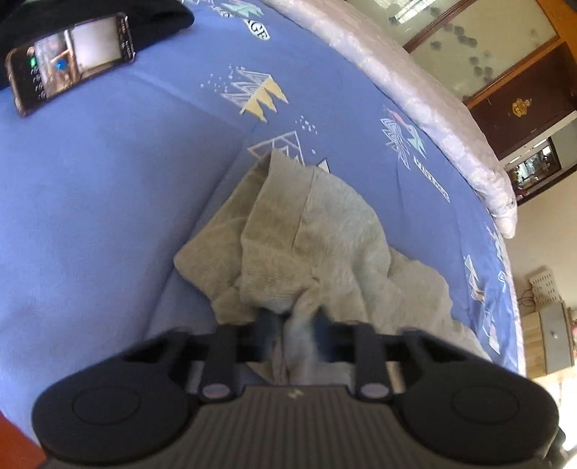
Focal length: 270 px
Measured from the camera, the closer of the quilt near (415, 94) and the blue bedsheet near (108, 202) is the blue bedsheet.
The camera sees the spot at pixel (279, 130) at a depth of 0.324 meters.
Comparing the spot at pixel (498, 258) and the spot at pixel (273, 430), the smaller distance from the camera belongs to the spot at pixel (273, 430).
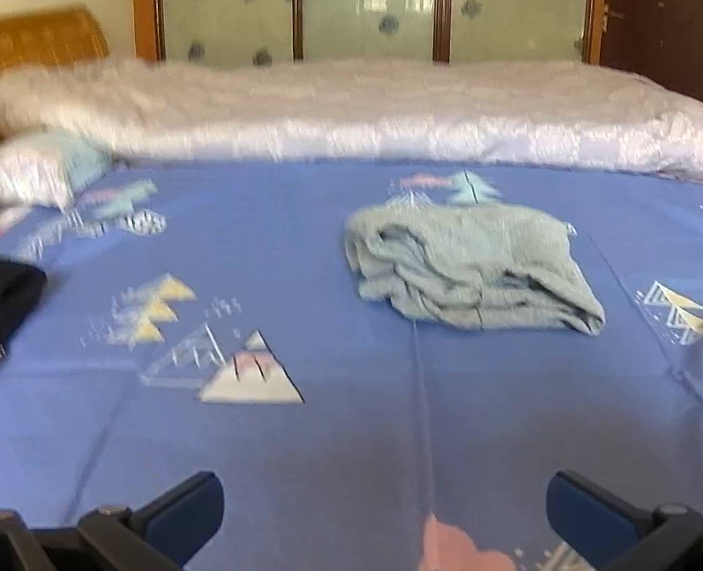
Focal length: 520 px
Measured from the camera, the closer of the pants near (472, 269) and the blue sheet near (379, 421) is the blue sheet.
The camera sees the rolled quilt near (379, 117) at a depth of 1.002 meters.
Comparing the spot at pixel (609, 256) and the spot at pixel (607, 506), the smaller distance from the camera belongs to the spot at pixel (607, 506).
